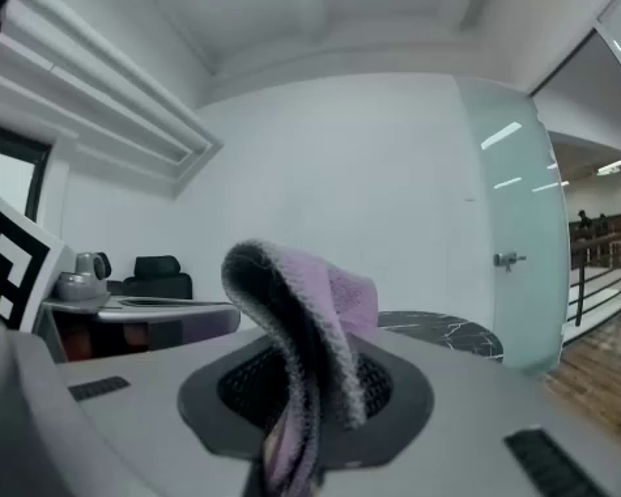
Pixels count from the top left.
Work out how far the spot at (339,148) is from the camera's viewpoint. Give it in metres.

Approximately 1.260 m.

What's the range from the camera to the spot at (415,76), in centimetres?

Estimated at 113.2 cm.

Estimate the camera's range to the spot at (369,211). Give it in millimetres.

Roughly 1206 mm.

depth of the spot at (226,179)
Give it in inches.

I'd estimate 57.3 in.

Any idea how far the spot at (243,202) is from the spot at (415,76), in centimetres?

Approximately 171.8 cm.

